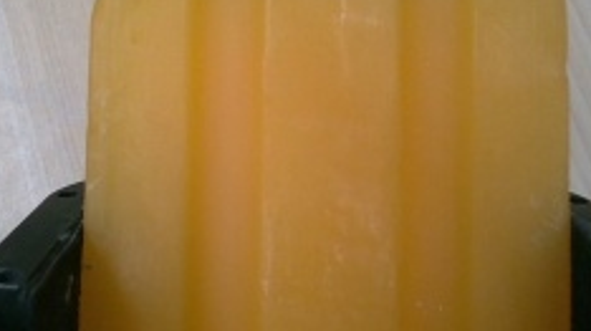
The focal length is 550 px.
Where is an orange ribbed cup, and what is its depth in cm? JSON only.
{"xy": [324, 208], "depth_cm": 7.3}
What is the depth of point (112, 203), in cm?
7.5
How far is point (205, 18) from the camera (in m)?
0.08
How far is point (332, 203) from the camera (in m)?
0.07
